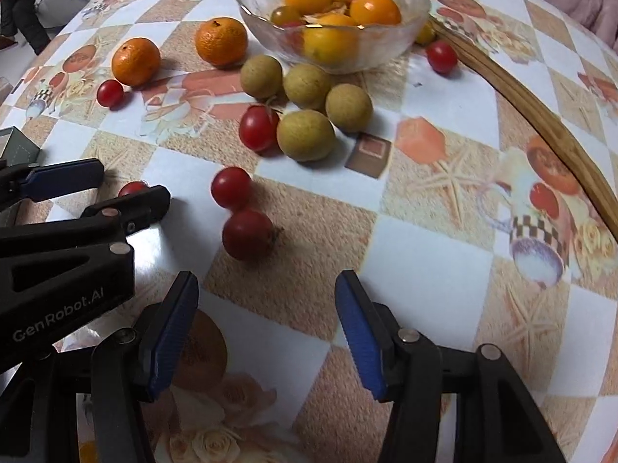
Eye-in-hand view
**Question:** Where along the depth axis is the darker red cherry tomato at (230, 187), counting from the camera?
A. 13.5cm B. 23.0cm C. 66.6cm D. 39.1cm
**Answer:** A.

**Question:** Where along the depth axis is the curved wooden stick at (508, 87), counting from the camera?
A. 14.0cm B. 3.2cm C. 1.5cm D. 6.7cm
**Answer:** A.

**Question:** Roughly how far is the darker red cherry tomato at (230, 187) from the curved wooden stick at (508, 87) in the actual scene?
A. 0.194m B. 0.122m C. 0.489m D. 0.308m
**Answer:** A.

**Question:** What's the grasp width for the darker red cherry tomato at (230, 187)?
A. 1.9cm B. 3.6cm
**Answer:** A.

